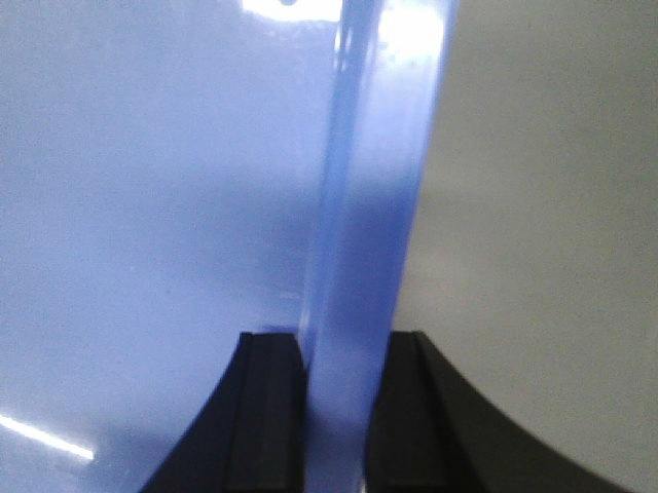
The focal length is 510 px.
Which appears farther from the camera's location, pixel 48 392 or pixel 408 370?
pixel 48 392

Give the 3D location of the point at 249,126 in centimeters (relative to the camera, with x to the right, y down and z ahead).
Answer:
(-2.1, -2.7, 13.4)

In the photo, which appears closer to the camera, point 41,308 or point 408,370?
point 408,370

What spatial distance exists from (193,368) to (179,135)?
0.225 ft

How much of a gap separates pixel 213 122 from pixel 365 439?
0.285ft

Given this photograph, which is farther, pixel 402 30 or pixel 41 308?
pixel 41 308

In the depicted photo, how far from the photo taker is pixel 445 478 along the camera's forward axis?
73mm

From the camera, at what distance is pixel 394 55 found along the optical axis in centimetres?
8.8

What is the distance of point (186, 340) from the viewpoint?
0.486 feet

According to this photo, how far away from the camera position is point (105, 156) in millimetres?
138

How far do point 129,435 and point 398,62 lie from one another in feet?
0.448

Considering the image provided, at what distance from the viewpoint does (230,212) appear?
0.138 m

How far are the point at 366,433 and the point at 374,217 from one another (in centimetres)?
3.9

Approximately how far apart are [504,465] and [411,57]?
0.213ft

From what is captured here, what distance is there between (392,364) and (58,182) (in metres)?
0.107

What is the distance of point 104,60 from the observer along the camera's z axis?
0.439 feet

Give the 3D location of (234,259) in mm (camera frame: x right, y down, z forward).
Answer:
(-26, 8, 143)

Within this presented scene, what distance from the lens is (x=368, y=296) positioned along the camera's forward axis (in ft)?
0.316

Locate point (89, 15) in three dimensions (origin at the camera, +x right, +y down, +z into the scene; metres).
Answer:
(-0.062, -0.056, 0.133)

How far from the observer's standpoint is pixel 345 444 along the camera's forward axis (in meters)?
0.095

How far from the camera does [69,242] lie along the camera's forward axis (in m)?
0.145
